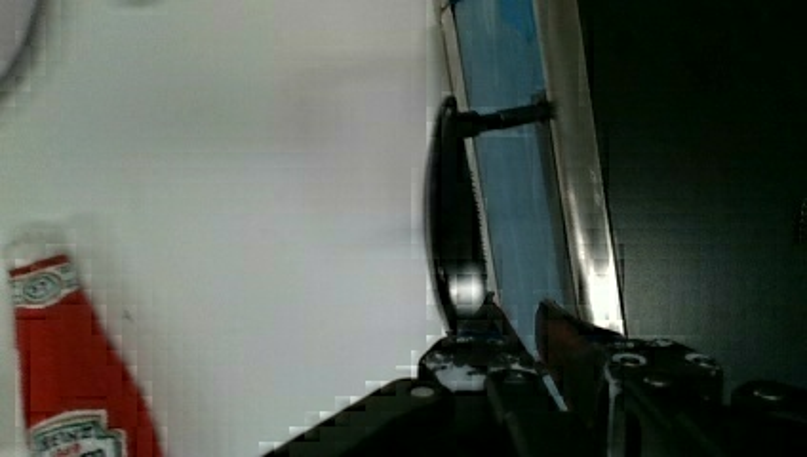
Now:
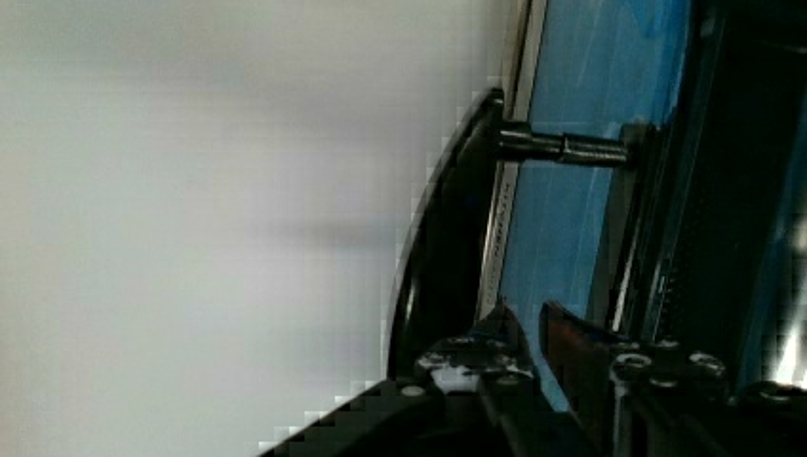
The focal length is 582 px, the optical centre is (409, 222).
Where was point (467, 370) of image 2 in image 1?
on the gripper
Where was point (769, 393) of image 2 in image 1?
on the gripper
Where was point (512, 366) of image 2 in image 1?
on the gripper
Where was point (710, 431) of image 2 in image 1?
on the gripper
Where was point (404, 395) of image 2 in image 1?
on the gripper
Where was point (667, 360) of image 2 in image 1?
on the gripper
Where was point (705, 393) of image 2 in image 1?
on the gripper
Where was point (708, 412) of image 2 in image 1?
on the gripper
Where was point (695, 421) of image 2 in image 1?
on the gripper
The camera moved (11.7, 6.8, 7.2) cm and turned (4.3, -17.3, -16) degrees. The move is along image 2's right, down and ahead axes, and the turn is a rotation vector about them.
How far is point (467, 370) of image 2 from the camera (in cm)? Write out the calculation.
In image 1: it moves with the camera, so can't triangulate
Depth by eye ≈ 11.3 cm
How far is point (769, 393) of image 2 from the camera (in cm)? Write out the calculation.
In image 1: it moves with the camera, so can't triangulate
Depth by eye ≈ 11.0 cm
